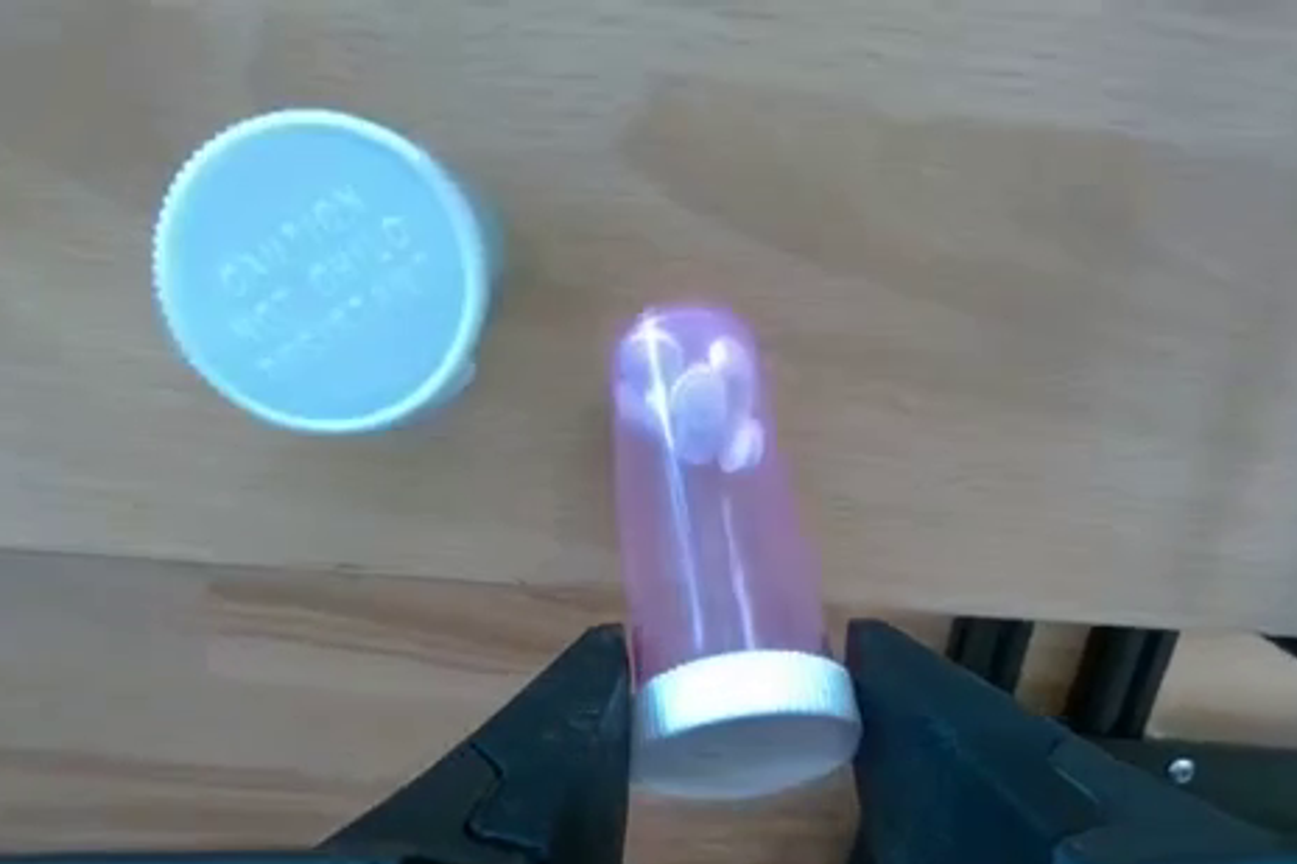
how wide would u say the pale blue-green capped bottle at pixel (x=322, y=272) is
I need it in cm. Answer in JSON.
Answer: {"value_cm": 2.7}
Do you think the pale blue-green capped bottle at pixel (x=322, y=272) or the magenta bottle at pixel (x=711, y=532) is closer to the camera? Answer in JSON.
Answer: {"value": "pale blue-green capped bottle"}
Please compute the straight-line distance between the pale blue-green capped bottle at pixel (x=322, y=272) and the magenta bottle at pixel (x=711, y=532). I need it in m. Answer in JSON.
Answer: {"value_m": 0.052}
